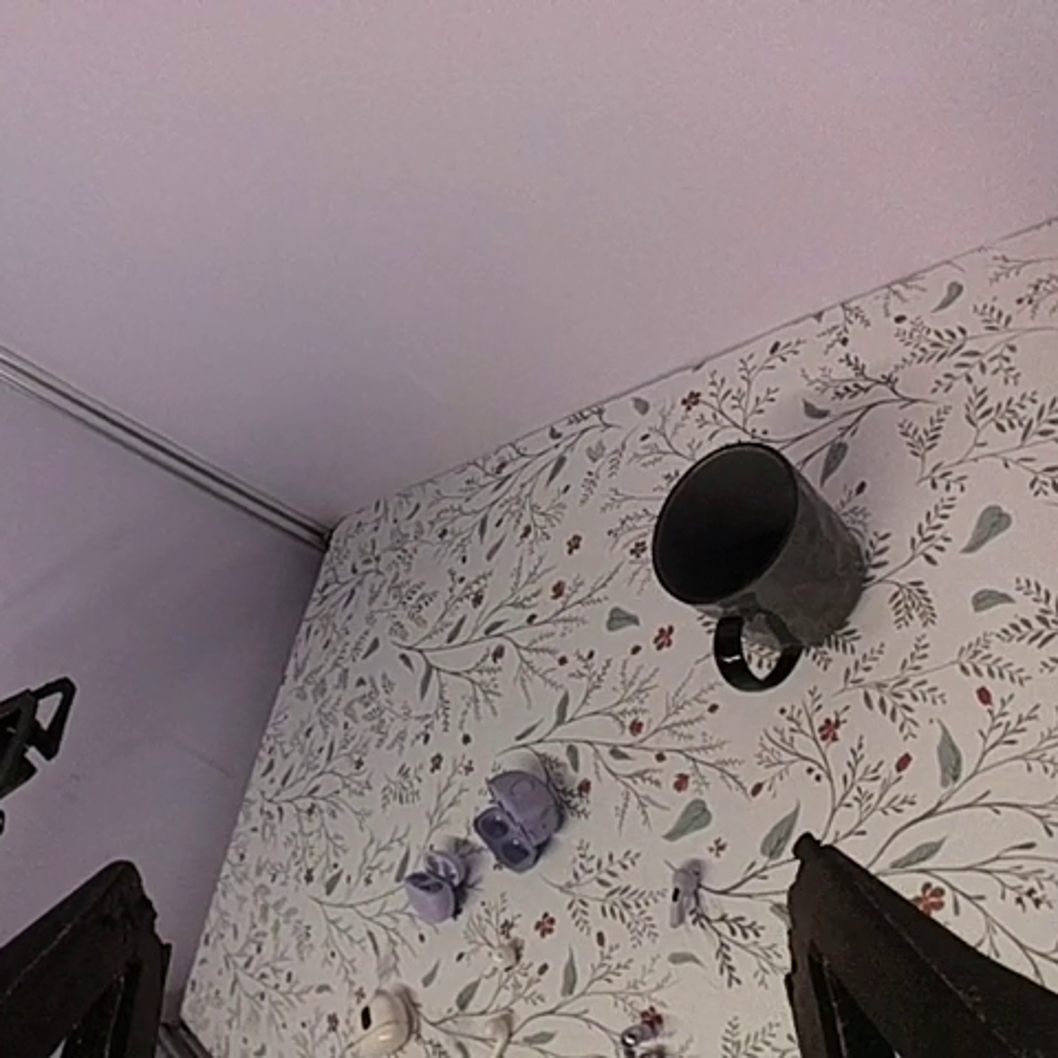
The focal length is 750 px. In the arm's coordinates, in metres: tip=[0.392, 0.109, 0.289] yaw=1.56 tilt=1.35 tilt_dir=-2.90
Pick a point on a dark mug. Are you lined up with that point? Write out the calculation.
Dark mug: at (750, 545)
Where the gripper would land if it went straight down: (989, 959)
Error right in the picture ≈ -0.040 m
Error up in the picture ≈ 0.251 m
Picture right, in the arm's axes = (cos(yaw), sin(yaw)) = (cos(1.56), sin(1.56)) = (0.011, 1.000)
Picture up, in the arm's axes = (-sin(yaw), cos(yaw)) = (-1.000, 0.011)
Move = error right × picture right + error up × picture up = -0.040 × (0.011, 1.000) + 0.251 × (-1.000, 0.011) = (-0.251, -0.037) m
Goal = tip + move = (0.392, 0.109) + (-0.251, -0.037) = (0.141, 0.072) m
Distance to move = √((-0.251)² + (-0.037)²) = 0.254 m
Lined up (within 0.02 m)? 0.254 ≥ 0.02, so no
